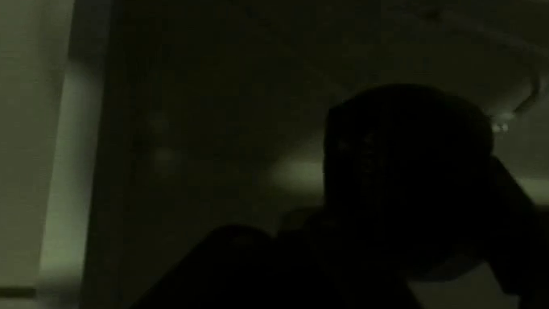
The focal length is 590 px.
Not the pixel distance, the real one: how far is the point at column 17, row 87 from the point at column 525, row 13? 489 mm.
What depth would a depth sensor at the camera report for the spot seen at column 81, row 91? 197 mm.
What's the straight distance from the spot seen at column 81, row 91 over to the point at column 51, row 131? 421 mm.
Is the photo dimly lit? Yes, the whole scene is very dark.
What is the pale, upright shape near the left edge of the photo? It looks like a pale strip or frame edge beside a darker surface, though it's too dim to say exactly what it belongs to.
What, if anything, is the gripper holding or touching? It's too dark to tell, as the shapes in the foreground are only black silhouettes.
